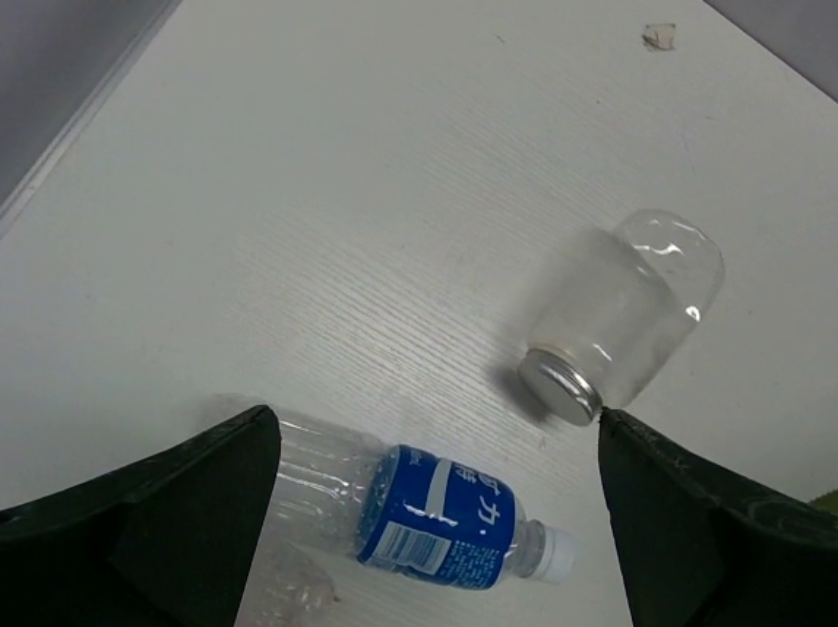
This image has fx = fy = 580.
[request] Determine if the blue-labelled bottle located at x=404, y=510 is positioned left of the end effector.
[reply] yes
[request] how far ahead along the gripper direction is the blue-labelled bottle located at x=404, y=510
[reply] 3.4 centimeters
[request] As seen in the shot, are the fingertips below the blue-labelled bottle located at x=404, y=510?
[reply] no
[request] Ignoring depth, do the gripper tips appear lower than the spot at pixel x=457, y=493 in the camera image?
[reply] no
